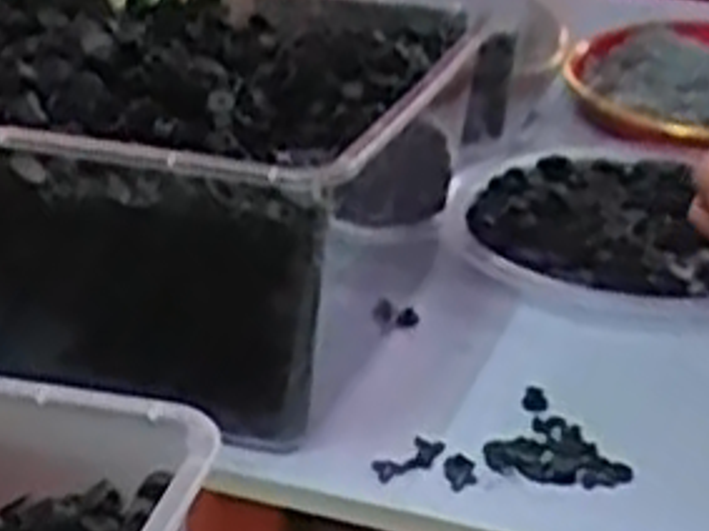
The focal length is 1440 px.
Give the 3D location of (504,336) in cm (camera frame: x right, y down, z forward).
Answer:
(8.2, 3.9, 78.6)

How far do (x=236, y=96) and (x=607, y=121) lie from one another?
43.1cm

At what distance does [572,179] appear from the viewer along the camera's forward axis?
951 millimetres

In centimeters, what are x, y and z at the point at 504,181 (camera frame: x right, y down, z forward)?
(9.9, -5.5, 95.4)

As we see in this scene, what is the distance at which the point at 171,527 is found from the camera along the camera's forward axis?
46.0 centimetres

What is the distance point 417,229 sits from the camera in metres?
0.829

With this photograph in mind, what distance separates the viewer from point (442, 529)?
61.3cm

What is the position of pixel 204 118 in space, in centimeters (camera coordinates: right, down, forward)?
(-7.5, -7.3, 72.3)

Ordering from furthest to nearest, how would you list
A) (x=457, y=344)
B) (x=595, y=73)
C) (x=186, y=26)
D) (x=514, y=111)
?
(x=595, y=73)
(x=514, y=111)
(x=186, y=26)
(x=457, y=344)

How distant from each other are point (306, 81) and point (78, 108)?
11.7 cm

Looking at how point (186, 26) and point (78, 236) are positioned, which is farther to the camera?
point (186, 26)

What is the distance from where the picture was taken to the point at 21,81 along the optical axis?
0.720 metres

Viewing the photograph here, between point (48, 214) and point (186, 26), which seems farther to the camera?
point (186, 26)

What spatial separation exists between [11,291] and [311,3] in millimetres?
504

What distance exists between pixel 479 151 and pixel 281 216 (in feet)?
1.372

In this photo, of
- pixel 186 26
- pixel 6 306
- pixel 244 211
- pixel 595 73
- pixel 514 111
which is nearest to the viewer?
pixel 244 211

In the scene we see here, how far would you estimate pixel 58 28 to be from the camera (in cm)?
80.2

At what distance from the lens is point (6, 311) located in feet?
2.253

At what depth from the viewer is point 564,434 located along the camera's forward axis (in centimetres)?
66.9

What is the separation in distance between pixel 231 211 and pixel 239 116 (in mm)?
129

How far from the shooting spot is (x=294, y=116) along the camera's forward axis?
0.714m

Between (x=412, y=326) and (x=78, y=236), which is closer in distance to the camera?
(x=78, y=236)

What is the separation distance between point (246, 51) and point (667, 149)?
333mm
